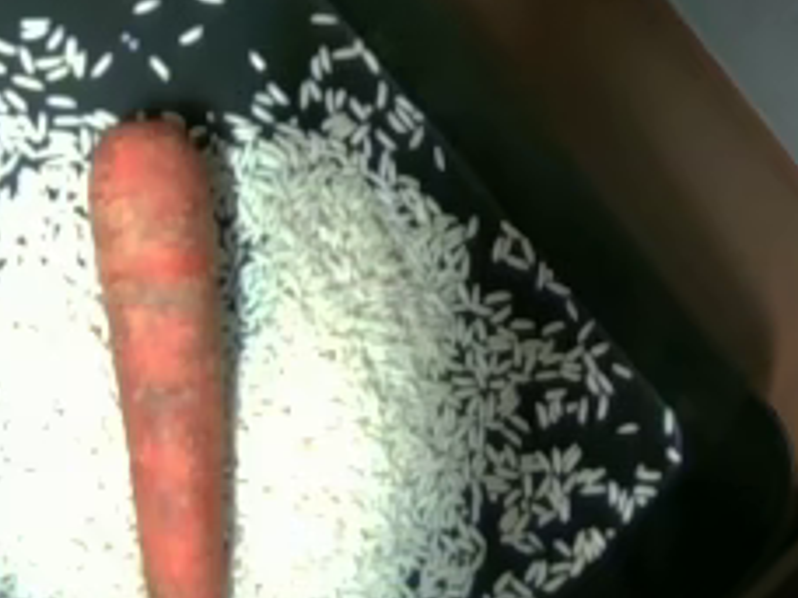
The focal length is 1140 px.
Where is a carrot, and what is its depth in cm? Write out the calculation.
Pixel: (148, 176)
Edge pixels: (119, 405), (223, 393)
Size in the image = √((223 - 119)² + (405 - 393)²) = 105 px
Real size ≈ 2.3 cm
Distance = focal length · real size / size in the image = 1140 · 2.3 / 105 = 25.0 cm
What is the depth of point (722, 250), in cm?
31.5
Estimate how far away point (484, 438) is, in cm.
29.6
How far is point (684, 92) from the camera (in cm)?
31.2
